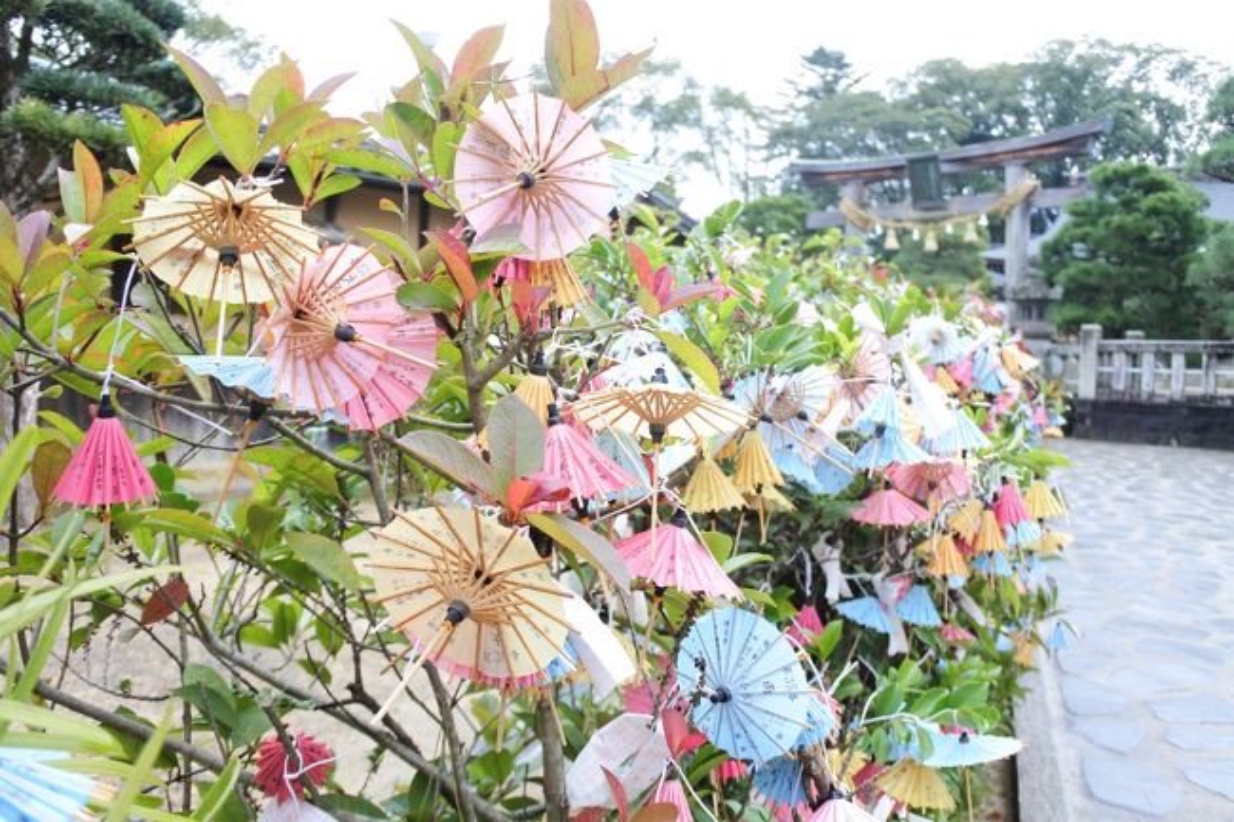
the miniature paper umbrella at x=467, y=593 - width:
106 mm.
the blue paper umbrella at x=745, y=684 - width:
103 mm.
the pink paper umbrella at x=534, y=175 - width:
88 mm.
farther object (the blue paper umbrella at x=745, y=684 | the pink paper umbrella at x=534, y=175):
The blue paper umbrella.
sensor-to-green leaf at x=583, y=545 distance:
593 mm.
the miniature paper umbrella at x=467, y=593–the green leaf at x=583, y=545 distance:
62 mm.
